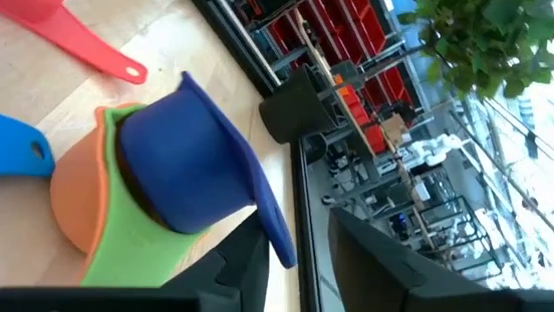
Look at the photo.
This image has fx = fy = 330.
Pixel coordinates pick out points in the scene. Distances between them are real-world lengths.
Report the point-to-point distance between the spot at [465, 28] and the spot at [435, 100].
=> 4.36 metres
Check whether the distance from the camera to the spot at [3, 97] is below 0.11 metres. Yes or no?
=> no
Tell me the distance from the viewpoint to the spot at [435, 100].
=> 4.33 metres
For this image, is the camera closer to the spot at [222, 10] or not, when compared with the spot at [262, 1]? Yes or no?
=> yes
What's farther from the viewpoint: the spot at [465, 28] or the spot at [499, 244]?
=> the spot at [499, 244]
